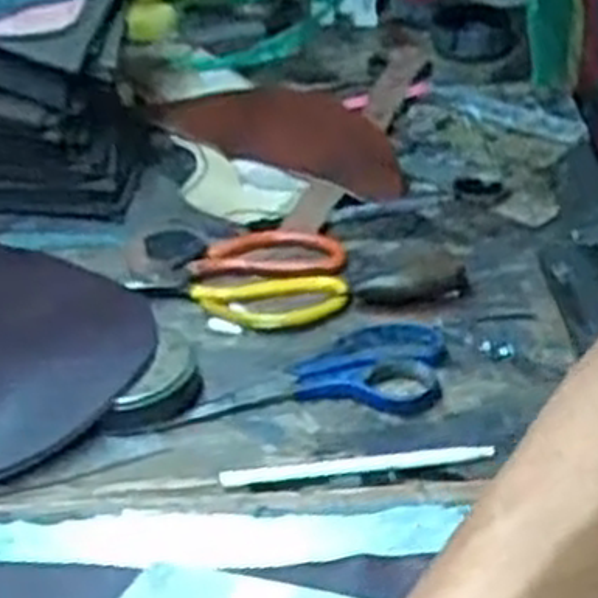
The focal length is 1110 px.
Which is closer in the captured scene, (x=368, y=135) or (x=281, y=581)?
(x=281, y=581)

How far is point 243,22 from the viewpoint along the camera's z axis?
1116mm

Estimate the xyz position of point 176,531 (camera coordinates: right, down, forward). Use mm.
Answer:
(-58, 111, 532)

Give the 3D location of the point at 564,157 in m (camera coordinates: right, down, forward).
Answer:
(0.211, -0.112, 0.881)

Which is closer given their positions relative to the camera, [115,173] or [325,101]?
[115,173]

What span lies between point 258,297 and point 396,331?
9.7 centimetres

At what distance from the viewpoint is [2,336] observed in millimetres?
672

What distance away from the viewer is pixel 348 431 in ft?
2.020

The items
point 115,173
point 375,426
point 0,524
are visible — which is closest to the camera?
point 0,524

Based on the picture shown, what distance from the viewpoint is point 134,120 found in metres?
0.938

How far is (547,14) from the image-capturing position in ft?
3.177

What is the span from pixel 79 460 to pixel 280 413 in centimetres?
11.1

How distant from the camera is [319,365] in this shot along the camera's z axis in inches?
25.62

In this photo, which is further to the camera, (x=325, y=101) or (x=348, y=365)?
(x=325, y=101)

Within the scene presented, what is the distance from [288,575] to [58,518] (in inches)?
4.77

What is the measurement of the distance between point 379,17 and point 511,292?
1.623 feet

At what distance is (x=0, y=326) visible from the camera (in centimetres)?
68.2

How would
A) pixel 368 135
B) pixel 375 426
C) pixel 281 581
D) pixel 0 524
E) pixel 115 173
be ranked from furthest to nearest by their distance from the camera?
pixel 368 135, pixel 115 173, pixel 375 426, pixel 0 524, pixel 281 581

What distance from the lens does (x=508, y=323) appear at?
2.244 ft

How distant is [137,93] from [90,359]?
40.2 cm

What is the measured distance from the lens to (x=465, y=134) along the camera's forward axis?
939mm

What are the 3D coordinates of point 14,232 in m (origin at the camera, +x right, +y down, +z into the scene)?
(-0.200, -0.045, 0.837)

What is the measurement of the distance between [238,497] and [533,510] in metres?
0.273
